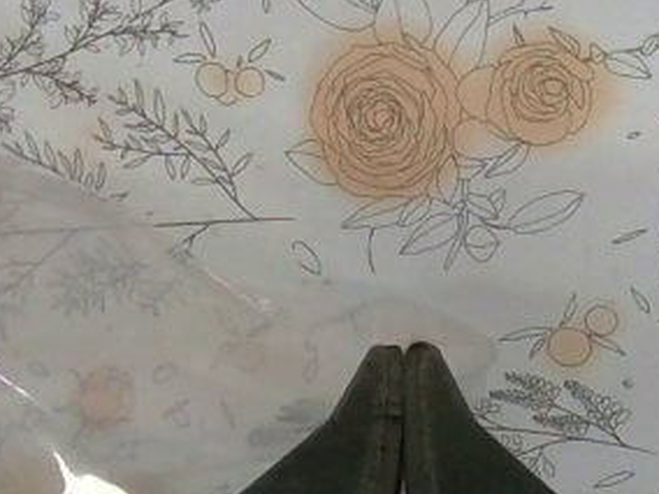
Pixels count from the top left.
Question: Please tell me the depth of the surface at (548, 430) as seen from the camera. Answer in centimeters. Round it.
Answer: Somewhere near 24 cm.

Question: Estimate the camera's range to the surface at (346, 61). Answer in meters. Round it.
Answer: 0.24 m, roughly.

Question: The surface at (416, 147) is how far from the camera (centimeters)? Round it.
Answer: I'd estimate 24 cm.

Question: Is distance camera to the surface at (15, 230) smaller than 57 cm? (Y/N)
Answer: Y

